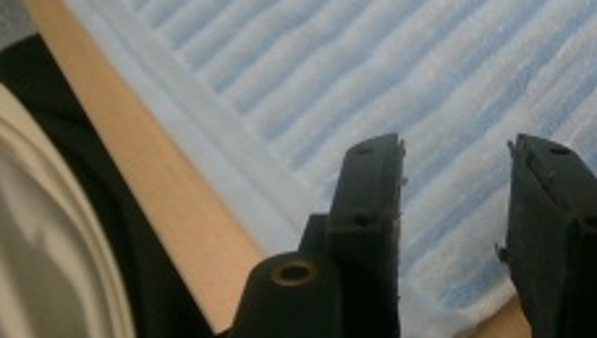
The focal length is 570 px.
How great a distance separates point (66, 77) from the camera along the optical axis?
29.2 centimetres

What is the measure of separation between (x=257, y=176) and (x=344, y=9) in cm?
7.9

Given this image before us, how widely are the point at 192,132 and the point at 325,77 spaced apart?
0.187ft

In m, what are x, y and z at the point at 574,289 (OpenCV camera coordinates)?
(0.037, 0.016, 0.071)

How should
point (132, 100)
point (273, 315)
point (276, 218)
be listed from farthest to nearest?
point (132, 100)
point (276, 218)
point (273, 315)

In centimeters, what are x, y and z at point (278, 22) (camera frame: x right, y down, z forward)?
(-0.7, -6.2, 24.3)

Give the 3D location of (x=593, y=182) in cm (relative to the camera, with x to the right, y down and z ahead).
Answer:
(4.5, 0.2, 8.0)

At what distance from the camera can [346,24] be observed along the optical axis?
228mm

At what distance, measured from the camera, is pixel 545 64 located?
0.183 metres

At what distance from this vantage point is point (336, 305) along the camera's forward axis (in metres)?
0.067

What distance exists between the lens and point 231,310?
190 mm

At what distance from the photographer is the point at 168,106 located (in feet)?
0.805

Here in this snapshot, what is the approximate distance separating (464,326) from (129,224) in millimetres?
139

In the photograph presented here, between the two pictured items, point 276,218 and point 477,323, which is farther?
point 276,218

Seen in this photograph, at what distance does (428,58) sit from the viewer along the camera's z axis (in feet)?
0.667

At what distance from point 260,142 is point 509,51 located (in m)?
0.096

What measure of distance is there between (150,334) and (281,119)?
0.089m

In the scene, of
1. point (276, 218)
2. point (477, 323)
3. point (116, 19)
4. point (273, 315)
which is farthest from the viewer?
point (116, 19)

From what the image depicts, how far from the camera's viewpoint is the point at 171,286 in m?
0.218

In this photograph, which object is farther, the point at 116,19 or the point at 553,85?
the point at 116,19

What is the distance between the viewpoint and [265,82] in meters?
0.230

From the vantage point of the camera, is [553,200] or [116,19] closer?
[553,200]

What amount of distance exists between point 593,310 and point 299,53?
0.176 meters
